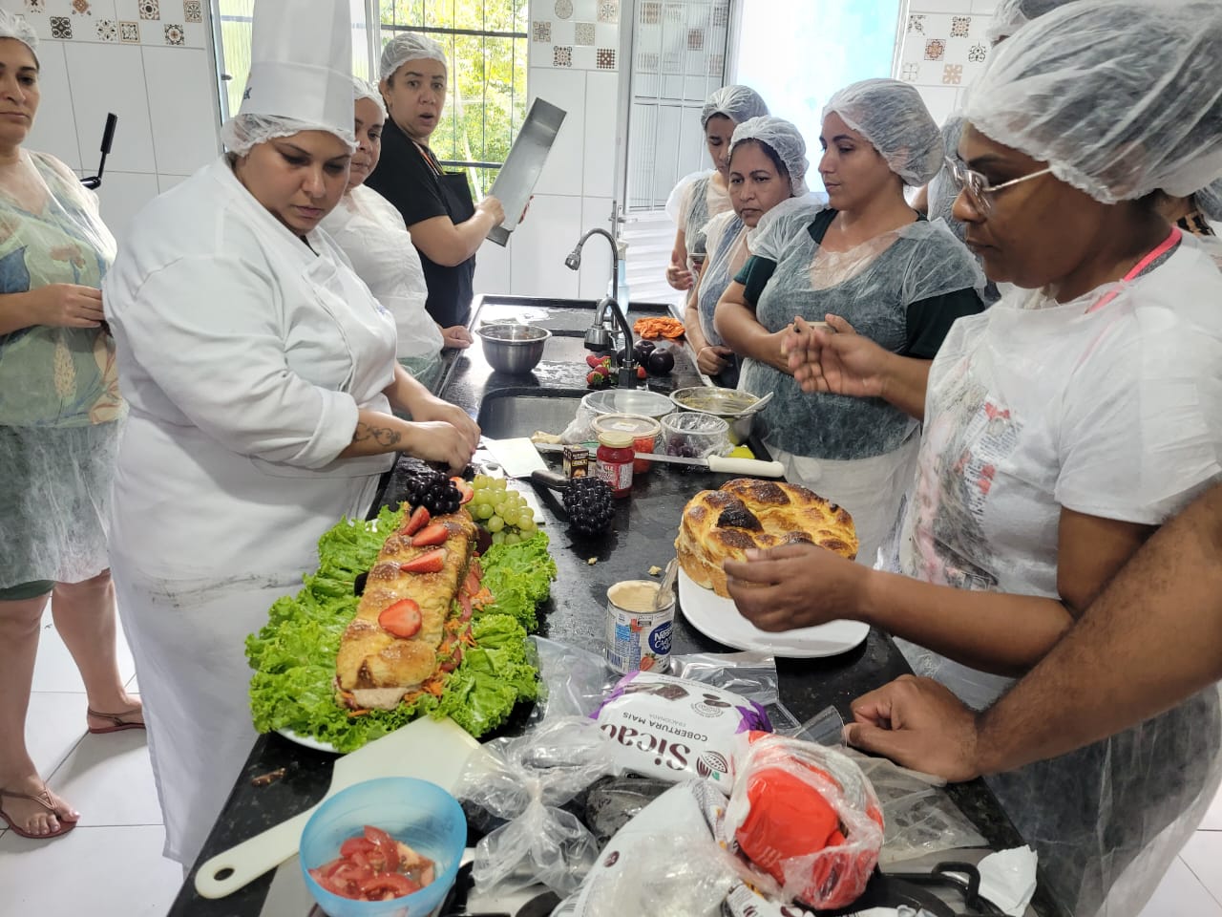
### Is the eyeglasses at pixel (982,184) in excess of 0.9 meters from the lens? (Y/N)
Y

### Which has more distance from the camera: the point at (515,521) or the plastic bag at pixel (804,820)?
point at (515,521)

